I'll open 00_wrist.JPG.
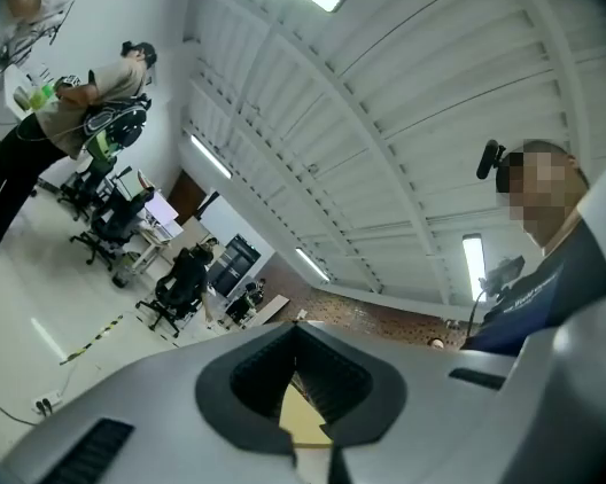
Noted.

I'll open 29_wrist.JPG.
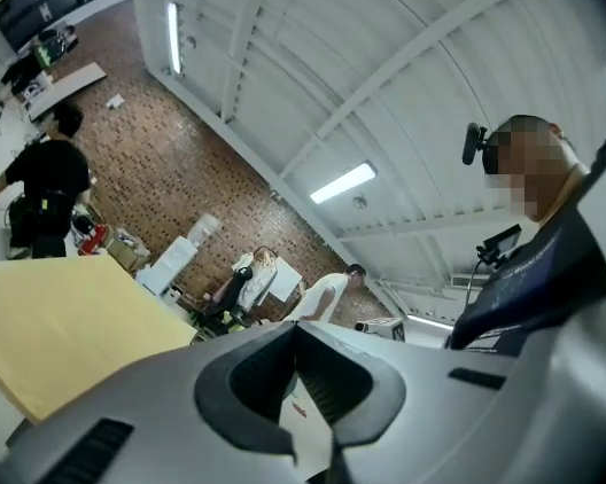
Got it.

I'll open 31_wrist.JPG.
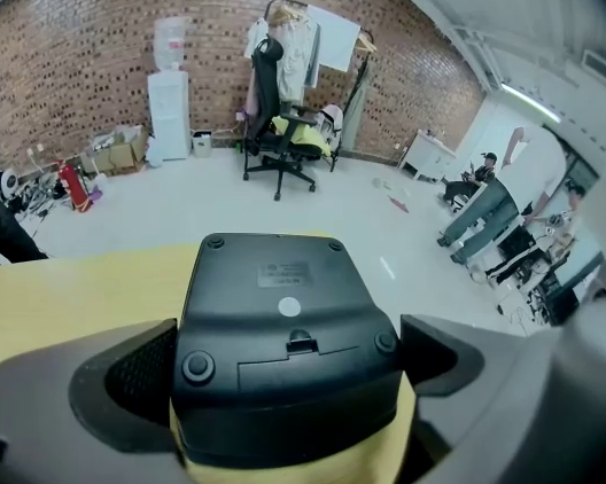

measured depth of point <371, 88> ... 1.68 metres
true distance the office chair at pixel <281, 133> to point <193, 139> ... 1.01 metres
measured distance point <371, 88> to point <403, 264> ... 2.14 metres
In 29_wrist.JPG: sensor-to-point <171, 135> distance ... 2.19 metres
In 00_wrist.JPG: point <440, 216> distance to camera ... 1.77 metres
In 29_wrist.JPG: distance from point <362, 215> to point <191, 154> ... 3.06 metres
